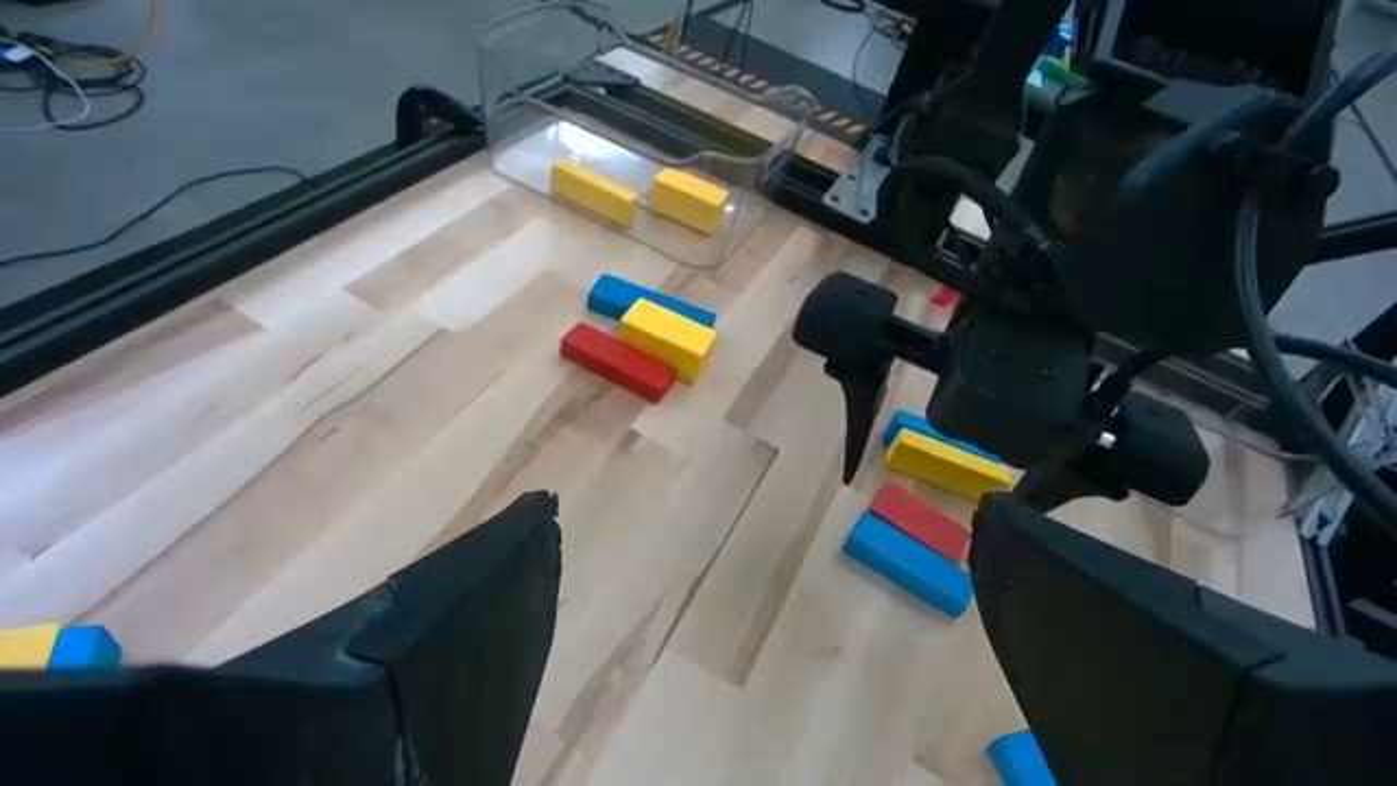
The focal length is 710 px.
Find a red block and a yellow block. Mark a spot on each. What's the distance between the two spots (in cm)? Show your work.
Red block: at (594, 350), depth: about 46.8 cm
Yellow block: at (662, 335), depth: about 46.9 cm
Difference across the image: about 4.6 cm
Depth difference = 46.9 - 46.8 = 0.1 cm
Straight-line distance = sqrt(difference across the image^2 + depth difference^2) = sqrt(4.6^2 + 0.1^2) = 4.6 cm
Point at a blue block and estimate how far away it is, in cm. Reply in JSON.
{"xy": [880, 546], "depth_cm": 40.8}
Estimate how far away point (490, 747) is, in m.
0.08
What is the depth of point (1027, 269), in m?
0.28
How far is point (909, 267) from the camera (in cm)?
65.2
